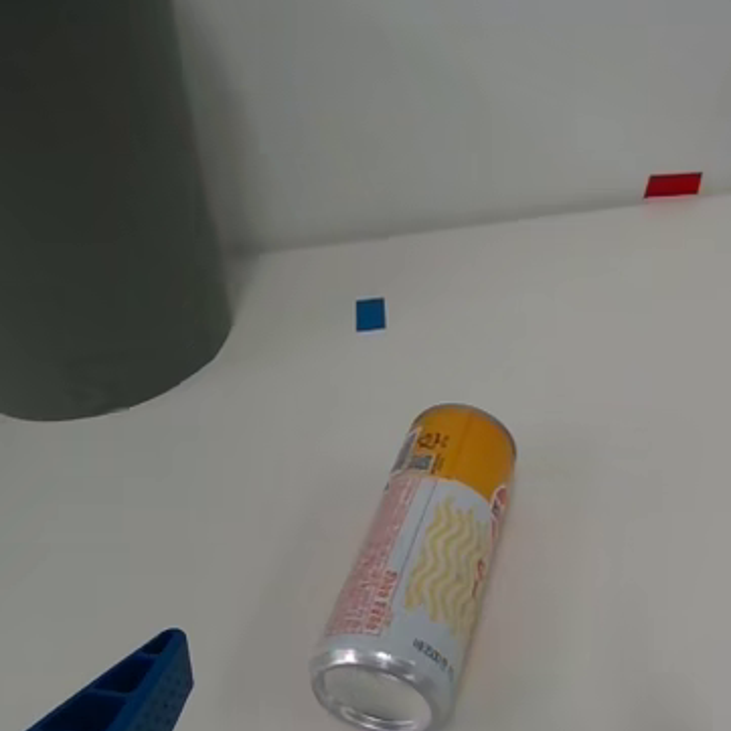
Q: Grasp planning: width of the can?
A: 4.9 centimeters
Q: What's the depth of the gray bin in this frame?
A: 39.8 centimeters
Q: how long is the thing, the can
A: 14.0 centimeters
